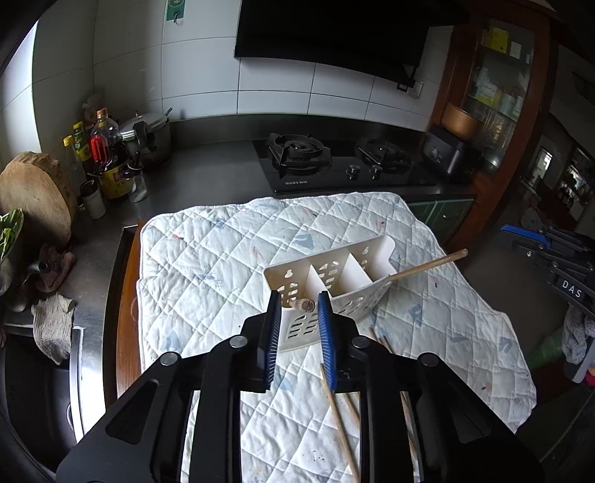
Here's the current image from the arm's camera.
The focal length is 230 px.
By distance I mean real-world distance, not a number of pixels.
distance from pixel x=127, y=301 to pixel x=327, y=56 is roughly 42.0 in
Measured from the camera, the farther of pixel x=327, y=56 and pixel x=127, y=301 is pixel x=327, y=56.
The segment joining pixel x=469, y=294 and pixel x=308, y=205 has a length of 18.8 in.
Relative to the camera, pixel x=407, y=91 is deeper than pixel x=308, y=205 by 15.8 in.
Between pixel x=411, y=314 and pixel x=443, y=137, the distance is 38.2 in.
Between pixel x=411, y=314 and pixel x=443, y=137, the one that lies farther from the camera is pixel x=443, y=137.
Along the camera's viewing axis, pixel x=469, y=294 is 17.2 in out.
